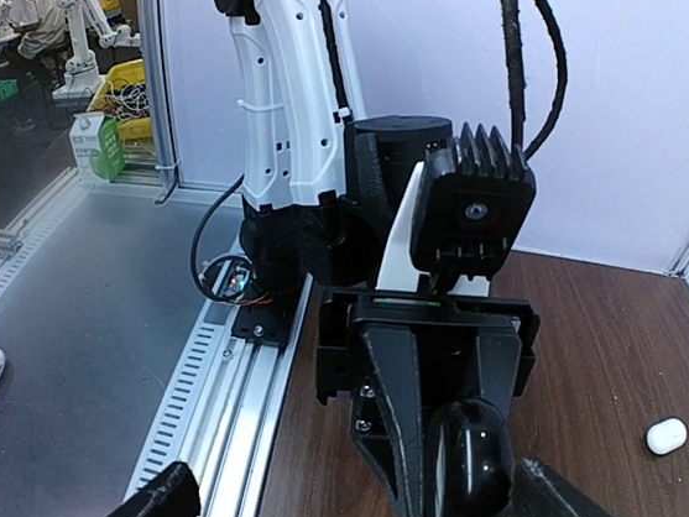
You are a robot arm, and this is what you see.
What's the camera's distance to the spot at (129, 505) (m)?
0.067
I need to know which of the spot at (102, 130) and the spot at (450, 422) is farther from the camera.
spot at (102, 130)
Which has the lower depth value, the spot at (298, 400) or the spot at (45, 31)?
spot at (298, 400)
Could you estimate how far the spot at (667, 264) is from the camera (m)?
0.704
